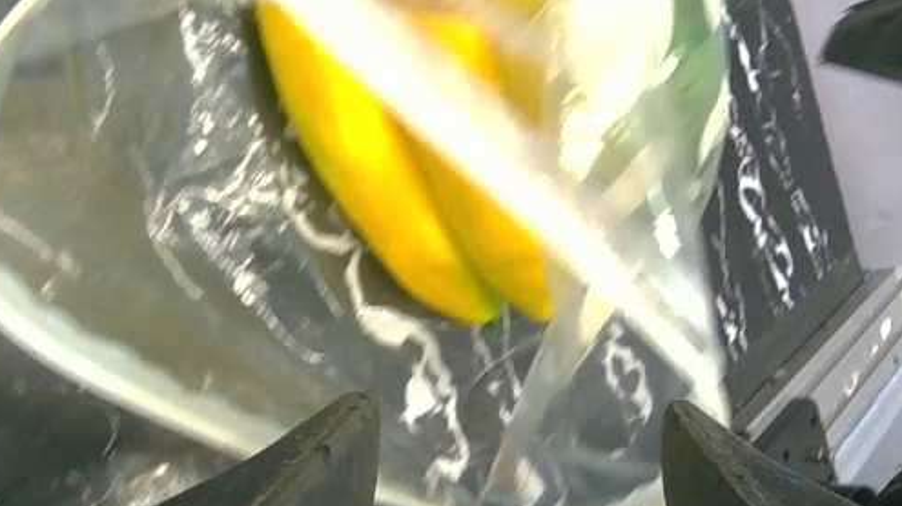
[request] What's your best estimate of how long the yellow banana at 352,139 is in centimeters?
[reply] 11.8 centimetres
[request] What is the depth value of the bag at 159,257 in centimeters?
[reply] 21.5 centimetres
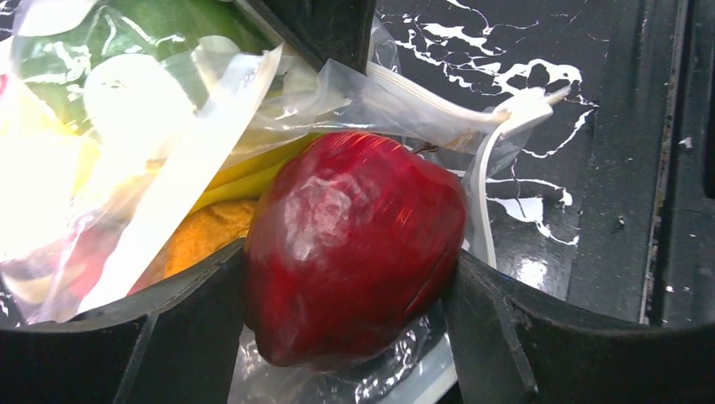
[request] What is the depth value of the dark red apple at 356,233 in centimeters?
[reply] 10.3 centimetres
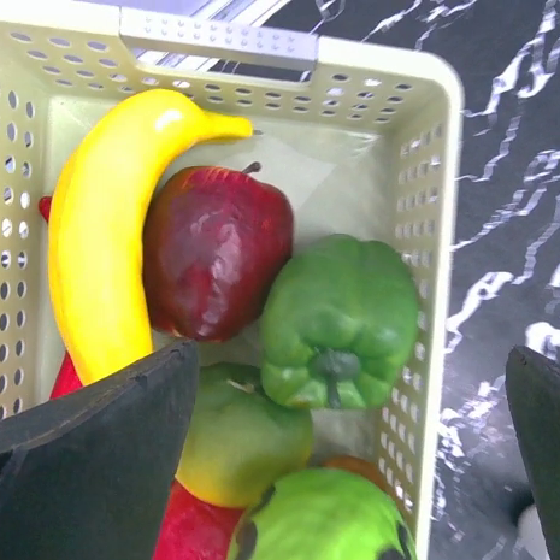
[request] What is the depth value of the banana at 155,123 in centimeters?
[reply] 23.4 centimetres
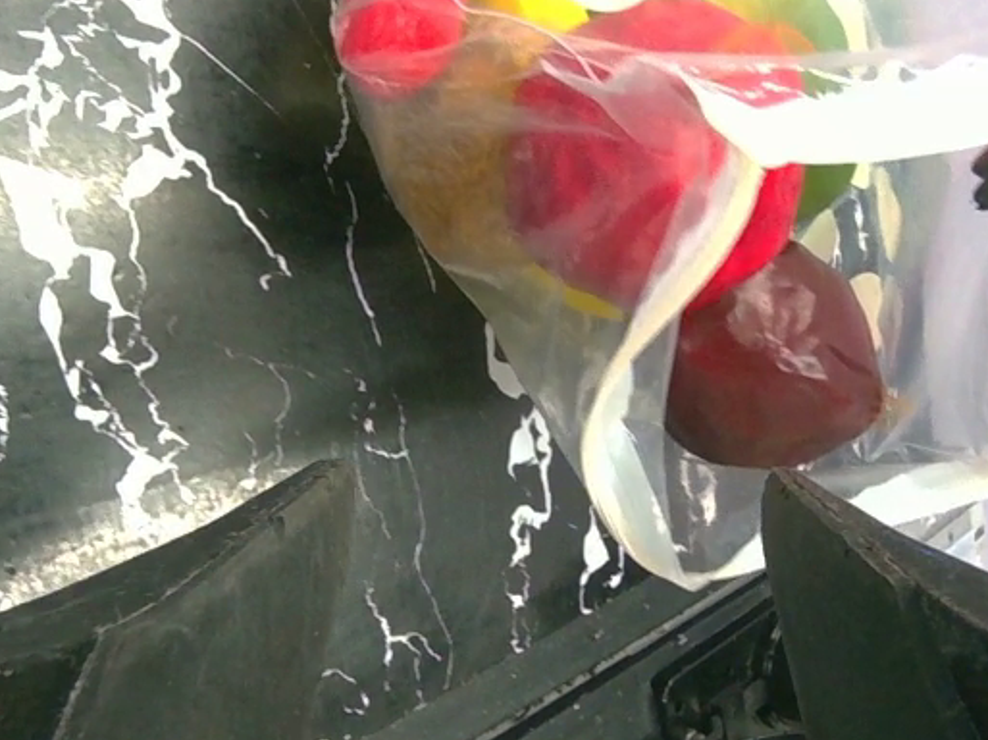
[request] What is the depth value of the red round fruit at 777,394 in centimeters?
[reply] 20.9 centimetres
